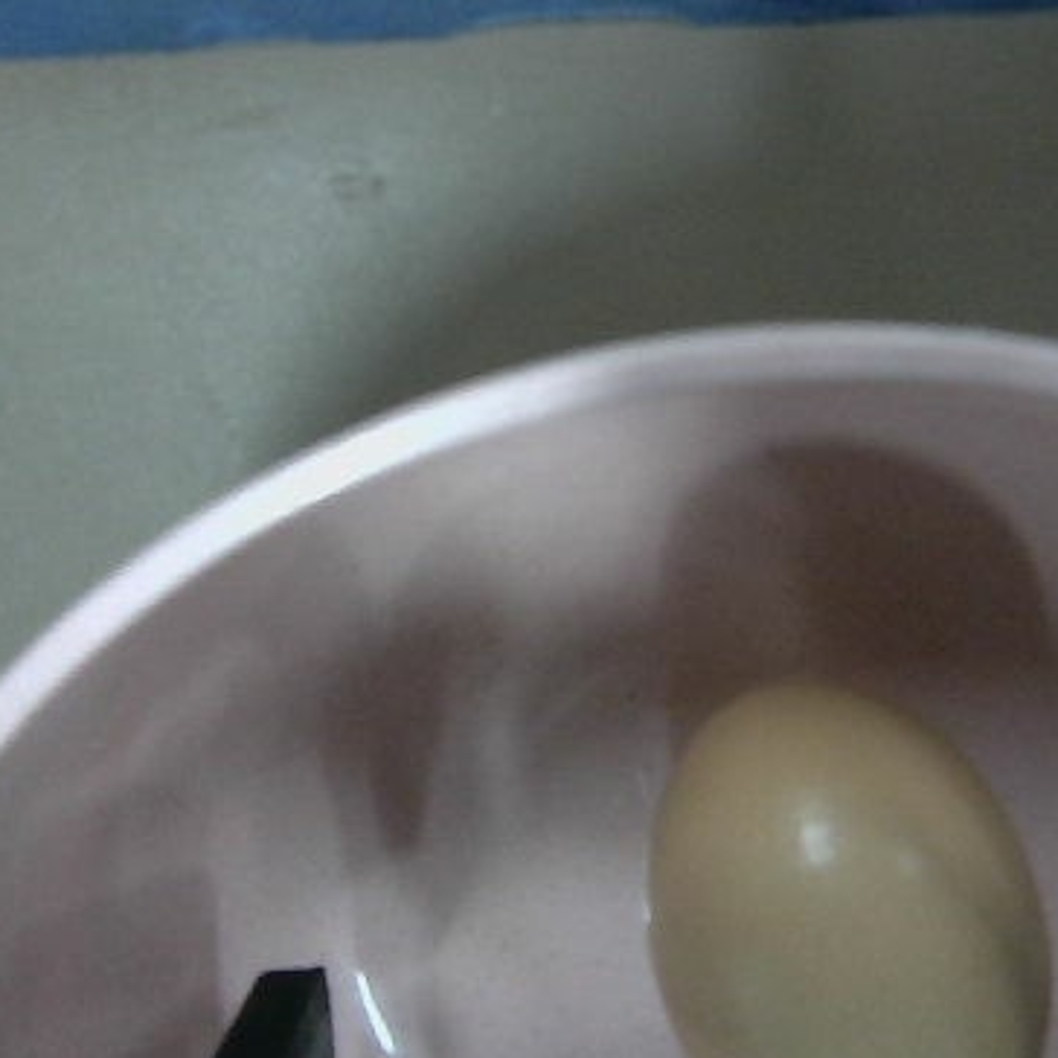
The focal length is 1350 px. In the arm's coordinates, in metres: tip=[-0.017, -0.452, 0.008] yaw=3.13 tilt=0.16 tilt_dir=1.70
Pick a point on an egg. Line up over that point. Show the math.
Egg: pixel (847, 925)
Where the gripper would land: (731, 1000)
Error right in the image ≈ 0.011 m
Error up in the image ≈ 0.020 m
Image right, in the arm's axes = (cos(yaw), sin(yaw)) = (cos(3.13), sin(3.13)) = (-1.000, 0.012)
Image up, in the arm's axes = (-sin(yaw), cos(yaw)) = (-0.012, -1.000)
Move = error right × image right + error up × image up = 0.011 × (-1.000, 0.012) + 0.020 × (-0.012, -1.000) = (-0.011, -0.020) m
New position = tip + move = (-0.017, -0.452) + (-0.011, -0.020) = (-0.028, -0.472) m
Distance to move = √((-0.011)² + (-0.020)²) = 0.023 m
Already lined up (within 0.02 m)? 0.023 ≥ 0.02, so no
